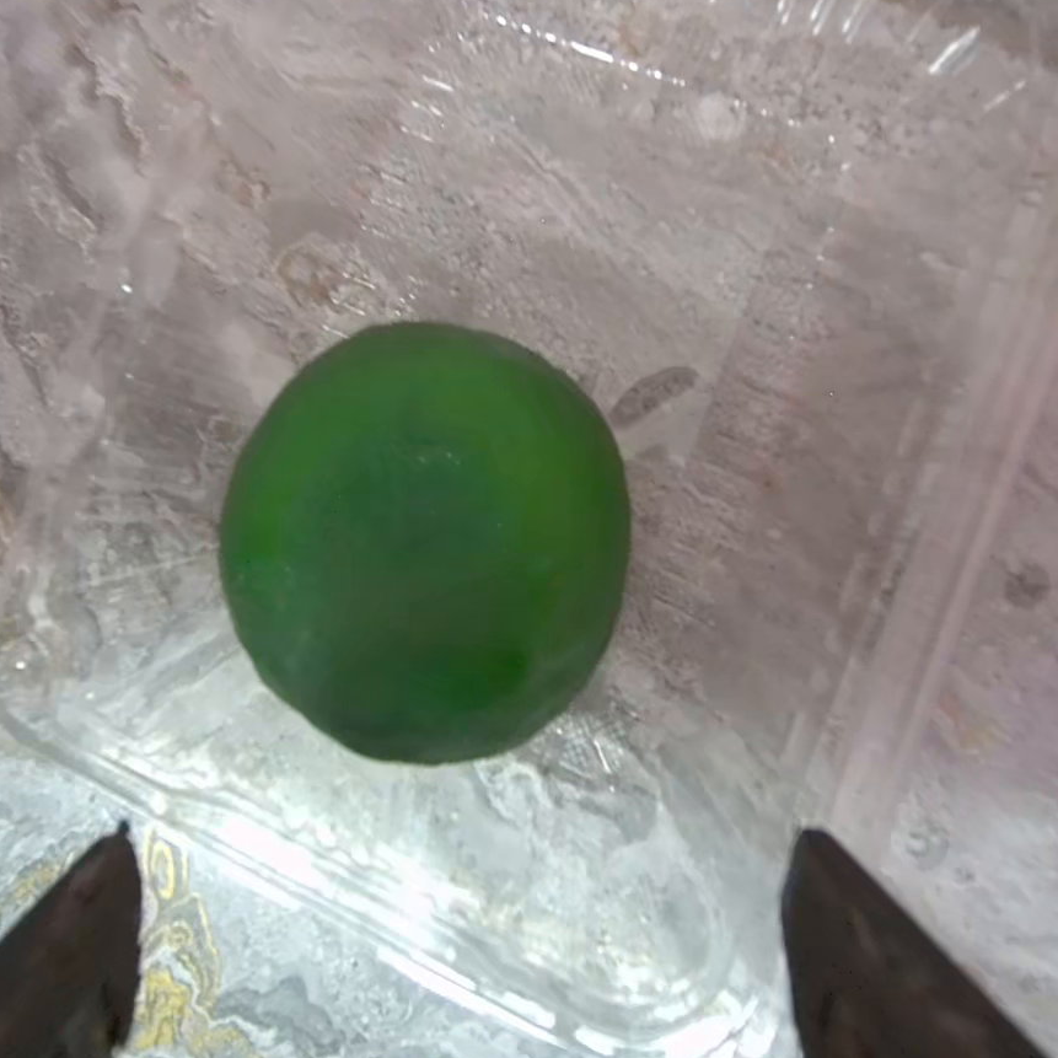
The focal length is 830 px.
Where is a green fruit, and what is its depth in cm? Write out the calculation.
Position in the image: (428, 494)
Opposite edges: (224, 510), (624, 577)
Apparent span = √((624 - 224)² + (577 - 510)²) = 406 px
Actual span ≈ 6.5 cm
Depth = focal length · actual span / apparent span = 830 · 6.5 / 406 = 13.3 cm
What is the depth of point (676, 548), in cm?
17.6
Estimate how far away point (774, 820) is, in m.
0.169
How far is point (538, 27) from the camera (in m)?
0.188
